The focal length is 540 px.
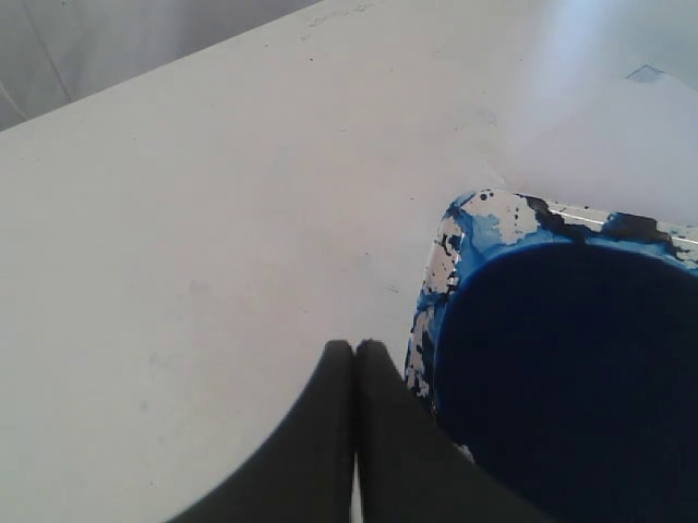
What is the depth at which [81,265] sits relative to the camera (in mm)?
340

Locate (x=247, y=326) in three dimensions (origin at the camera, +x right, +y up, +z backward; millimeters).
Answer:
(-57, -51, -309)

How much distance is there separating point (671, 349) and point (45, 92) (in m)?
0.490

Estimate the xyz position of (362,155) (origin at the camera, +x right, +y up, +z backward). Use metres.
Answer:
(0.012, 0.061, -0.394)

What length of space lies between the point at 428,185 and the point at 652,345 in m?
0.165

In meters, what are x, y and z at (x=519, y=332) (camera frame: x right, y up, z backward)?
(0.095, -0.052, -0.294)

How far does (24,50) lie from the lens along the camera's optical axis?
0.426 metres

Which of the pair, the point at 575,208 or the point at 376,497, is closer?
the point at 376,497

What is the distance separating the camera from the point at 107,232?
0.356 meters

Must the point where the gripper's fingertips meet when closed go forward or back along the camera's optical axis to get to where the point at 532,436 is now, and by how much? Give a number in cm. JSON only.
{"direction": "forward", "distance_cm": 14.1}

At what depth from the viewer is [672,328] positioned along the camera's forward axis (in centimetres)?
29.4

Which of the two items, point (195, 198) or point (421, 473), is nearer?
point (421, 473)

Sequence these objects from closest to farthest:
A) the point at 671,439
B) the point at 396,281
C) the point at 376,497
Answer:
1. the point at 376,497
2. the point at 671,439
3. the point at 396,281

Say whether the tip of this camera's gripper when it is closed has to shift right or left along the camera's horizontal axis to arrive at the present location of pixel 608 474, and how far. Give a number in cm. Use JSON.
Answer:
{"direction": "right", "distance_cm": 11.8}

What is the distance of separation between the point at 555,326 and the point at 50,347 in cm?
28.0

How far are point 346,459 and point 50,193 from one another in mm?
372

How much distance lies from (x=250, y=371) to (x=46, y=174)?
22.4 cm

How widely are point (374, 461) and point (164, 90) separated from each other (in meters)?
0.431

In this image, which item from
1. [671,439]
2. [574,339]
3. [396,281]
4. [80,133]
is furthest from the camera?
[80,133]

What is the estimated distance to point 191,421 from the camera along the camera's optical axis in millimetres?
277

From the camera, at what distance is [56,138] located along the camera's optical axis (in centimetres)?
41.5

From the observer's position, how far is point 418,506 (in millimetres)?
62

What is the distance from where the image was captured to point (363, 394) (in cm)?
9.2

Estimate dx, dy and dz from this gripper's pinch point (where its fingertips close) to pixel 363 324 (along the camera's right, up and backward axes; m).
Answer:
(0.008, -0.018, -0.189)

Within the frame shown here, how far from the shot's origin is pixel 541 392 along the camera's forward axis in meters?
0.273

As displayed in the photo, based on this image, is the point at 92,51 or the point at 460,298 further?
the point at 92,51

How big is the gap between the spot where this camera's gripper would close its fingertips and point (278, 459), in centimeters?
4.8
